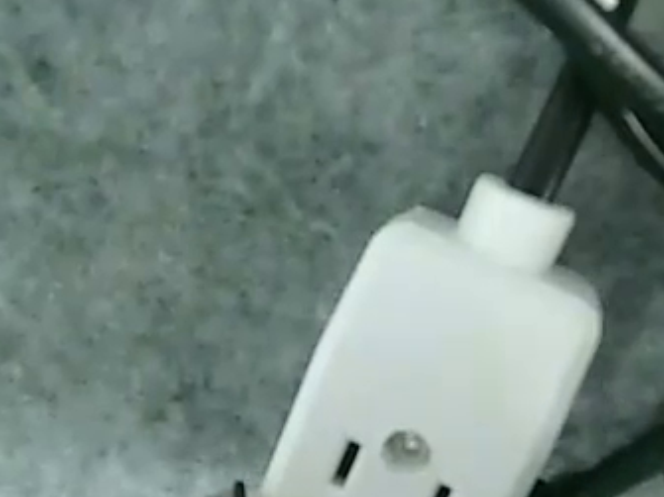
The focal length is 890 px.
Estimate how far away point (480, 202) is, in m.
0.103
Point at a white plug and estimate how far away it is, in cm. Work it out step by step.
Location: (454, 351)
Opposite edges: (319, 341), (546, 454)
Span in the image = √((546 − 319)² + (454 − 341)²) = 254 px
Real span ≈ 3.0 cm
Depth = focal length × real span ÷ span in the image = 890 × 3.0 ÷ 254 = 10.5 cm
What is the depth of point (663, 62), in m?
0.099
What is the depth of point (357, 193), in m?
0.116
